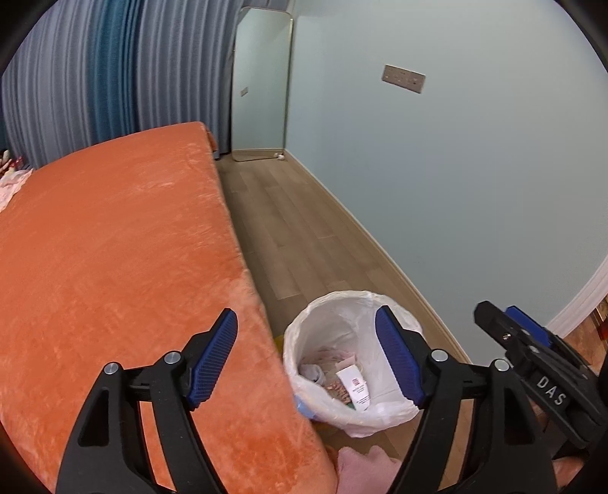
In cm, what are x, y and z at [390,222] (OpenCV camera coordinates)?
(42.8, -12.2, 110.8)

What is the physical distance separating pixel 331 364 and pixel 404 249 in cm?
75.2

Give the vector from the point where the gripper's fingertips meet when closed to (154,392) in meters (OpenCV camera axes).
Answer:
(-0.050, 0.014, -0.075)

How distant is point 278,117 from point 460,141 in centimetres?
161.8

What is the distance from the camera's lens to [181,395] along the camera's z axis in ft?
0.199

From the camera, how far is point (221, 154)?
185.9cm

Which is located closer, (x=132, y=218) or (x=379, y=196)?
(x=132, y=218)

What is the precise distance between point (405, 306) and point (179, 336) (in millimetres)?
976

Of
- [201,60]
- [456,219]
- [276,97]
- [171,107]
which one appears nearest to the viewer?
[456,219]

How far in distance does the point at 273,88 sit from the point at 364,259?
1590 mm

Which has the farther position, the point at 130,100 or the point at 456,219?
the point at 130,100

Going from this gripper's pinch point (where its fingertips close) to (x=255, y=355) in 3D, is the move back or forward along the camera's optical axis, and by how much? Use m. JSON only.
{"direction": "forward", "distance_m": 0.201}

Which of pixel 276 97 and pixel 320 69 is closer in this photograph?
pixel 320 69

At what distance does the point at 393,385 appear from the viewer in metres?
0.372

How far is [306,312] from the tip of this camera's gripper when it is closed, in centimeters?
24.3

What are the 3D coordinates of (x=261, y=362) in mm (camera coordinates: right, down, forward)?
(-65, 176, 324)

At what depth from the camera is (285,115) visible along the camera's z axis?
6.081ft

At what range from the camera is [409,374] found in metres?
0.073

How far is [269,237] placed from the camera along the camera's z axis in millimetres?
1230

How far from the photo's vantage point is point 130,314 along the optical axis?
12.95 inches

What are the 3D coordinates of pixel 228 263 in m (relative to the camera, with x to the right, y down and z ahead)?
(-0.154, 0.032, 0.462)

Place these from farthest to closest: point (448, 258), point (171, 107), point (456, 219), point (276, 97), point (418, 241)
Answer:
point (276, 97) > point (171, 107) > point (418, 241) > point (448, 258) > point (456, 219)

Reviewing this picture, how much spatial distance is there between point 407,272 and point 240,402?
0.996 meters

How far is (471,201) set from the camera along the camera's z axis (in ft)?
2.268

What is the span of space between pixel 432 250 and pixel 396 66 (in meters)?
0.863

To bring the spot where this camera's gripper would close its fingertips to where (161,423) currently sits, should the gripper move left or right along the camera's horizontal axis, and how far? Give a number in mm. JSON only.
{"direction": "left", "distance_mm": 42}

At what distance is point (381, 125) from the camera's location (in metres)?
0.984
